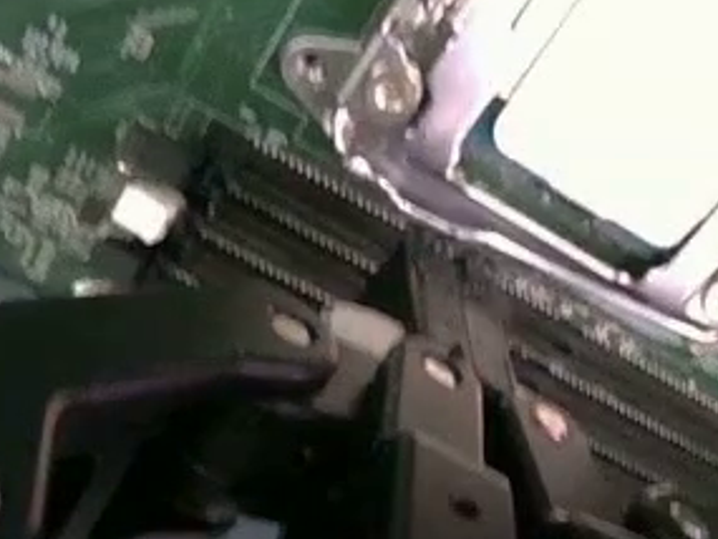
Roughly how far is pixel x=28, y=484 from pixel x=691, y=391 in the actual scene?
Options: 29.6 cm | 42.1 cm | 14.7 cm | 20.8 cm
14.7 cm
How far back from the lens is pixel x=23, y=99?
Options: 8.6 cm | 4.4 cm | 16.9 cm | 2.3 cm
16.9 cm
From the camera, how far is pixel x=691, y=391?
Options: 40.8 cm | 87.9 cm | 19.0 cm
19.0 cm
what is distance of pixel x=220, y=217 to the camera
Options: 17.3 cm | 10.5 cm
17.3 cm
